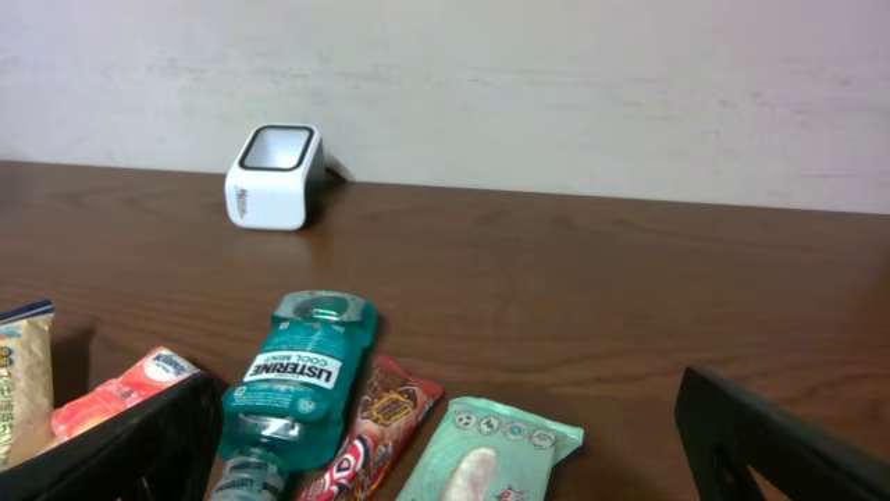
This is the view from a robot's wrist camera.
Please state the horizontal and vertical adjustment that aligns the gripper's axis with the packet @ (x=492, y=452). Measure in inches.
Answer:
1.0 inches right, 4.7 inches down.
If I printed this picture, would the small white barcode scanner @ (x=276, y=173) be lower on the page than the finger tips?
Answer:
No.
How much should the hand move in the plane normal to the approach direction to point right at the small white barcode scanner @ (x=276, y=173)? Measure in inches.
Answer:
7.0 inches left, 2.1 inches down.
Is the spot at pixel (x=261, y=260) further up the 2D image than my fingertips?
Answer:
Yes.
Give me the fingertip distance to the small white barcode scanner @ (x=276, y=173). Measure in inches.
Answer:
17.1 inches.
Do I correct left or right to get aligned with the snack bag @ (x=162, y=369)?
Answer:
Left.
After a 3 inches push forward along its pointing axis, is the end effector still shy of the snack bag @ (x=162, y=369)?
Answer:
Yes.
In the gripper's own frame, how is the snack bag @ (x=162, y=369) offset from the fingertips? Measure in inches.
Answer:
6.9 inches left, 4.5 inches down, 5.9 inches forward.
